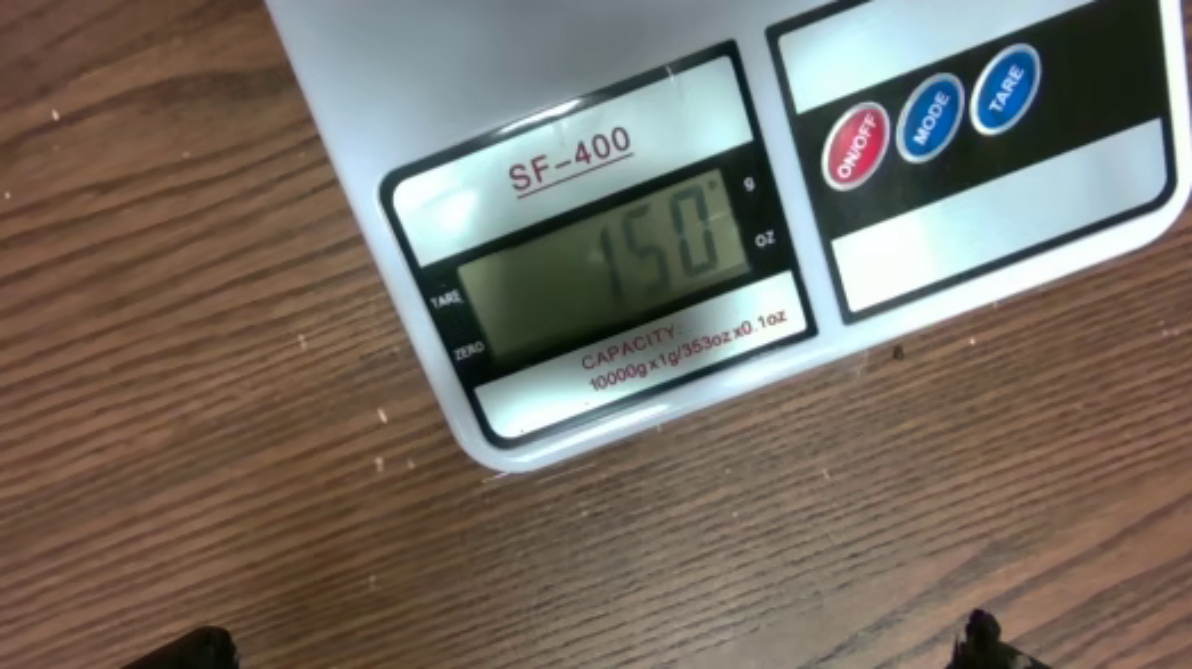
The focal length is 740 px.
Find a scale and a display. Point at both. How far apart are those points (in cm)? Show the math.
Scale: pixel (688, 192), depth ≈ 13.5 cm
Display: pixel (583, 281), depth ≈ 13.9 cm
Difference across the image ≈ 2.5 cm
Depth difference = 13.9 − 13.5 = 0.4 cm
Total distance = √(difference across the image² + depth difference²) = √(2.5² + 0.4²) = 2.5 cm
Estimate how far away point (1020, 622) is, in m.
0.17
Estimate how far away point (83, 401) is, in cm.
15.7
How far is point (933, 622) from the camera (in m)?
0.17
